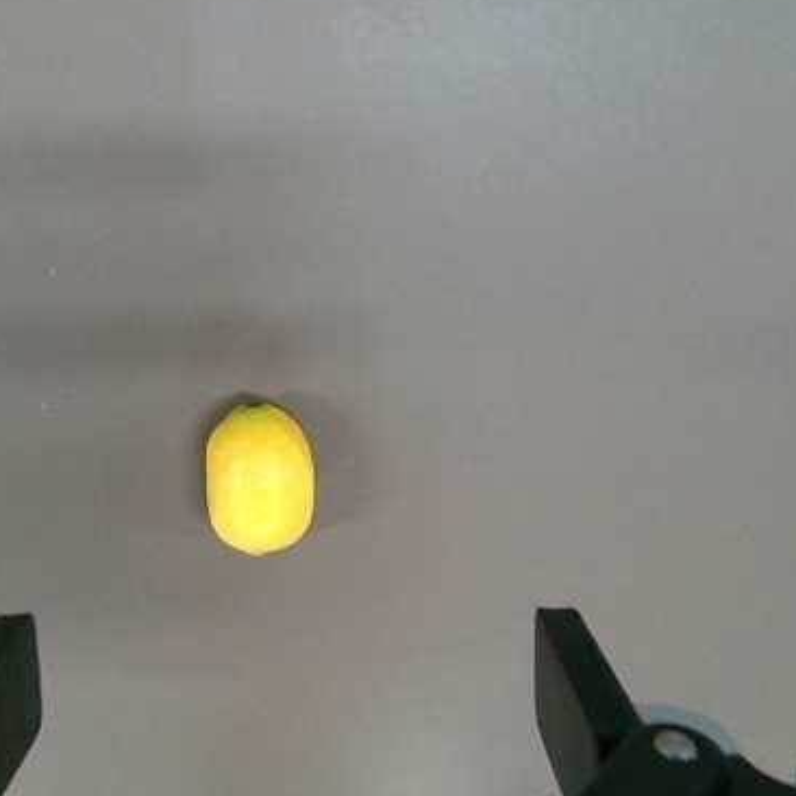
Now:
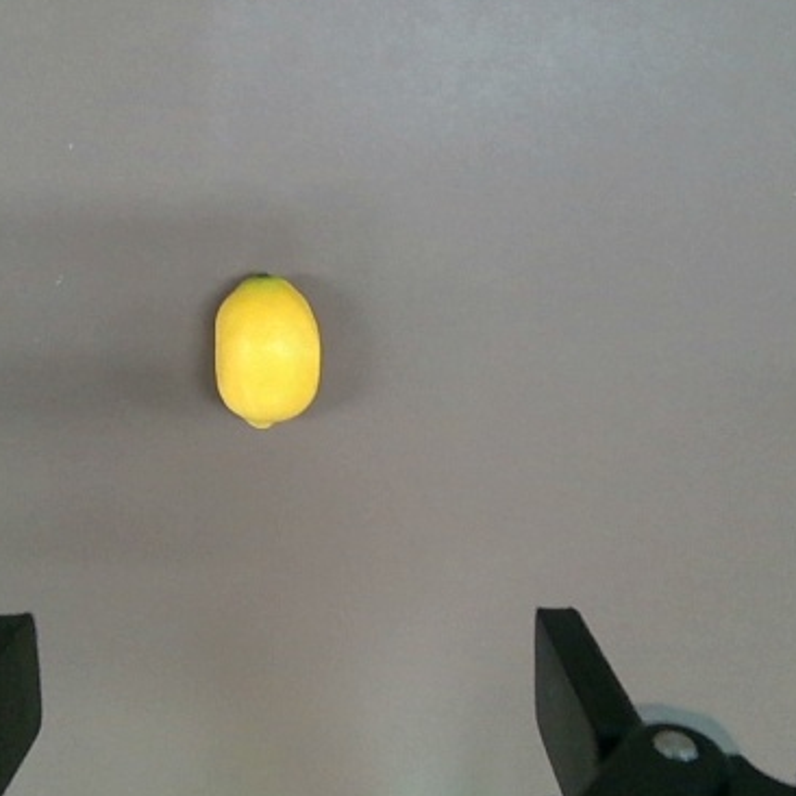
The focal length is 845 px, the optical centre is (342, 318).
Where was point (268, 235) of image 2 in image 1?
[259, 355]
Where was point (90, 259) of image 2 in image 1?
[76, 382]
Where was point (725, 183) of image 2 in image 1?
[734, 292]
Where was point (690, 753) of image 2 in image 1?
on the gripper
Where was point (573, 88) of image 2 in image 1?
[574, 199]
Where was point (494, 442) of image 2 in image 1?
[496, 553]
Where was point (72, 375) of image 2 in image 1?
[62, 495]
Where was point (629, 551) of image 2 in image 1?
[637, 656]
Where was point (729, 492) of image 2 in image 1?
[740, 597]
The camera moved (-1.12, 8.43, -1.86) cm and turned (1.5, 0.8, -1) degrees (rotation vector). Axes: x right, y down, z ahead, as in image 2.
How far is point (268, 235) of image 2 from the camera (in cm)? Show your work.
In image 1: (259, 355)
Lens distortion: small
Corrected for the turn = (259, 355) rotated by (-1.5, -0.8, 1) degrees = (246, 376)
Parallax in y = 376 - 235 = 141 px
Pixels from centre = 376 - 318 = 58 px
Depth = (focal length × move down - pixels from centre × move ahead) / parallax = (845 × 8.43 - 58 × (-1.86)) / 141 = (7123.35 - (-107.88)) / 141 = 7231.23 / 141 = 51.3 cm
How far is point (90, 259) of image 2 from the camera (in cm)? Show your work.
In image 1: (76, 382)
Lens distortion: small
Corrected for the turn = (76, 382) rotated by (-1.5, -0.8, 1) degrees = (61, 400)
Parallax in y = 400 - 259 = 141 px
Pixels from centre = 400 - 318 = 82 px
Depth = (focal length × move down - pixels from centre × move ahead) / parallax = (845 × 8.43 - 82 × (-1.86)) / 141 = (7123.35 - (-152.52)) / 141 = 7275.87 / 141 = 51.6 cm
